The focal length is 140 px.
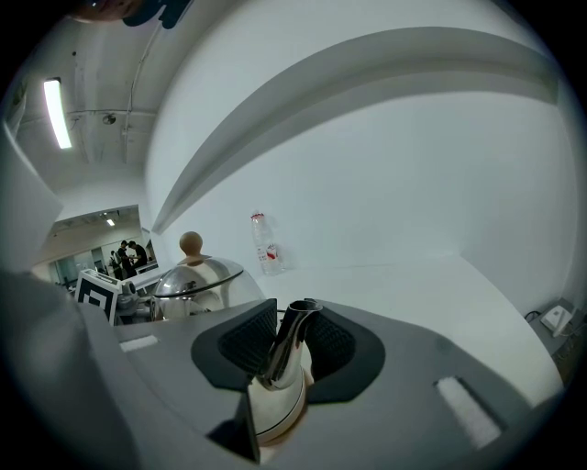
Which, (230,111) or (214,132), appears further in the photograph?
(214,132)

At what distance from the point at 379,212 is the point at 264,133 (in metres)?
0.58

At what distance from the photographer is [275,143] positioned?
0.54 m

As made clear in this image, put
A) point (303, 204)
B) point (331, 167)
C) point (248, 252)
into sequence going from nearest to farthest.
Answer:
point (331, 167)
point (303, 204)
point (248, 252)

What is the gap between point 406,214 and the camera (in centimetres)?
37.1

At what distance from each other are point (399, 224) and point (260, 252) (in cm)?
55.3

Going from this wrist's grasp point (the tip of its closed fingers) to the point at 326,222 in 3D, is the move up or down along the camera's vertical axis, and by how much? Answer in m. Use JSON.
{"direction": "up", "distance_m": 0.092}

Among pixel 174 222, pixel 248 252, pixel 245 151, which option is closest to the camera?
pixel 245 151

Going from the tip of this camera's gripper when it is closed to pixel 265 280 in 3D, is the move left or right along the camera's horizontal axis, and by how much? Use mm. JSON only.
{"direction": "left", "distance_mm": 120}

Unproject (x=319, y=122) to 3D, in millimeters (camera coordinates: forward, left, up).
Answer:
(427, -97, 408)

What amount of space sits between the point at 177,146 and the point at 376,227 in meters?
1.29

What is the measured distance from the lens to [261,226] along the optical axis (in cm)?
66.1

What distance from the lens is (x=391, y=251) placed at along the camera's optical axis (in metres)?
0.42

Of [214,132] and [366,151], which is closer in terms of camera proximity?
[366,151]

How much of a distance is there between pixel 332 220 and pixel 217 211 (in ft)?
2.44

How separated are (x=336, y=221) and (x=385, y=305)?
0.32m

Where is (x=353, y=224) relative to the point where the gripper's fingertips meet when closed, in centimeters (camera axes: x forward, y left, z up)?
(36.0, -22.0, 8.3)

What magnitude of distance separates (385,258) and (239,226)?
0.73 meters

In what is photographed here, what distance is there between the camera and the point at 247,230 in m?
0.74

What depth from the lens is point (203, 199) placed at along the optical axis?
0.92 m

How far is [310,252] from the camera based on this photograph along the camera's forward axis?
581 mm

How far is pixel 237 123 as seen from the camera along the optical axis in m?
0.49

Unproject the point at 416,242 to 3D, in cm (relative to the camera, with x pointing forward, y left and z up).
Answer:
(37.1, -41.1, -3.3)

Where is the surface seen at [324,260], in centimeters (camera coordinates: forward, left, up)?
(55.7, -12.7, -11.3)

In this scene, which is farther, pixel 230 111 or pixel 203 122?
pixel 203 122

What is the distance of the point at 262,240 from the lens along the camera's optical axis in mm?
661

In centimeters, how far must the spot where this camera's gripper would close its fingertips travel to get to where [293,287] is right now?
40.3
